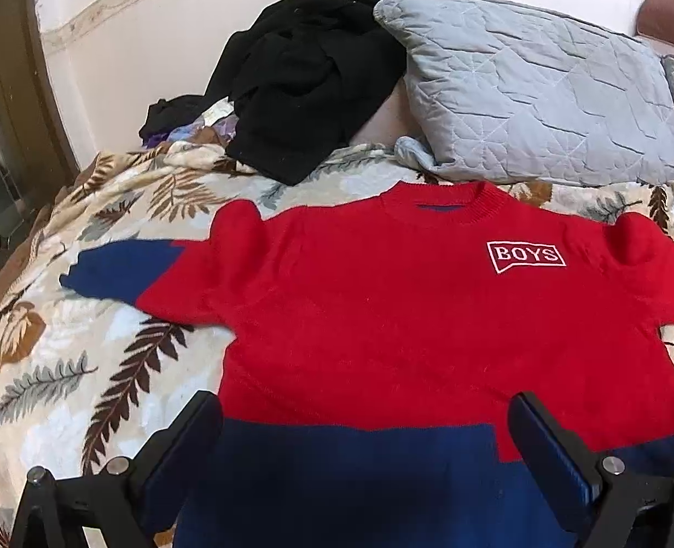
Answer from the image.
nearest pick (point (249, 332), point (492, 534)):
Point (492, 534).
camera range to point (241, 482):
18.1 centimetres.
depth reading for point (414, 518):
15.4 centimetres.
